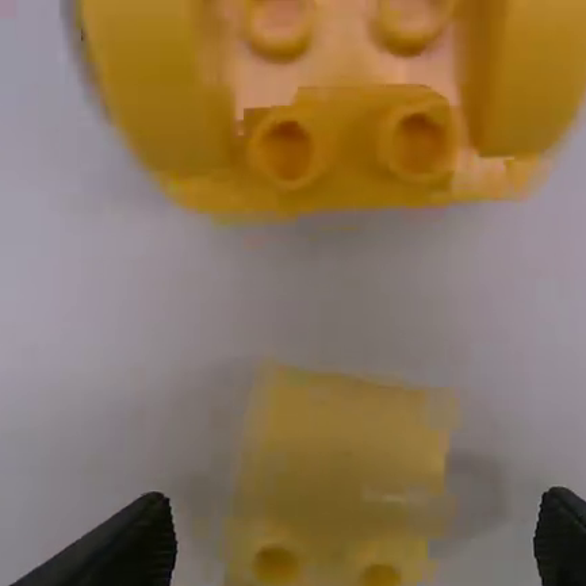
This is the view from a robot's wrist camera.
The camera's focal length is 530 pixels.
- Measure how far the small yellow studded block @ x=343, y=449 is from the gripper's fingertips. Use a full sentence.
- The Euclidean distance from the gripper fingertips to the small yellow studded block @ x=343, y=449 is 1.4 centimetres.
